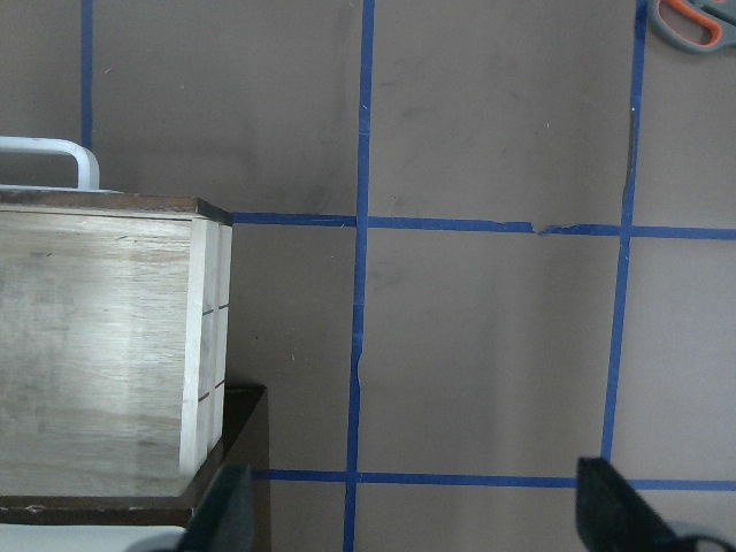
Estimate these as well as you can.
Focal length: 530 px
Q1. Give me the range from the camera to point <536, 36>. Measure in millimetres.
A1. 466 millimetres

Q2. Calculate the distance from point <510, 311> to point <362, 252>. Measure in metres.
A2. 0.145 metres

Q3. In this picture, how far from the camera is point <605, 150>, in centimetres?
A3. 47.6 centimetres

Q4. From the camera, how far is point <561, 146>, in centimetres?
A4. 47.6 centimetres

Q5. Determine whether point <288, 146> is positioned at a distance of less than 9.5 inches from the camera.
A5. No

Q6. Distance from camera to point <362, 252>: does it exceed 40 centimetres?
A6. Yes

